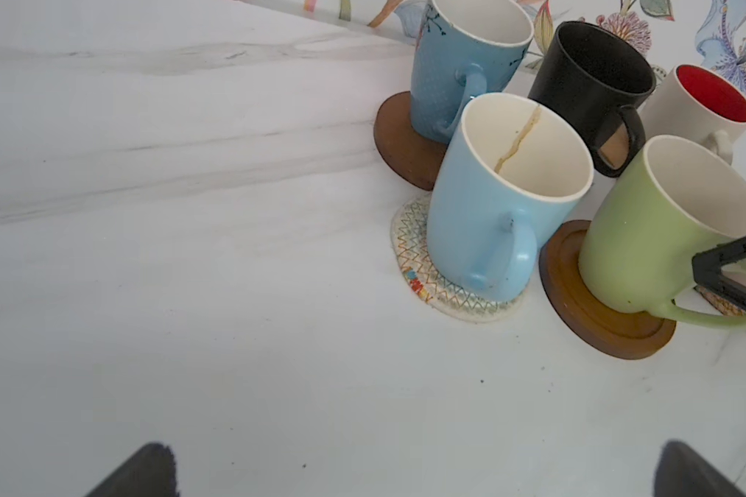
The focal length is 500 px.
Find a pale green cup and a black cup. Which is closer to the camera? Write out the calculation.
Pale green cup: at (660, 233), depth: about 29.9 cm
Black cup: at (596, 82), depth: about 36.3 cm
Comparison: 29.9 < 36.3
Closer: pale green cup
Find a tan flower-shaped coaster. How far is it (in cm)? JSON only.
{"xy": [454, 300], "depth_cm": 32.8}
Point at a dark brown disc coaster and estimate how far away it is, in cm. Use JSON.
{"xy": [616, 334], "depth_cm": 34.8}
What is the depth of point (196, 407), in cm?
24.9
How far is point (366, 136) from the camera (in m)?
0.412
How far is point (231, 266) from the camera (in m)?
0.303
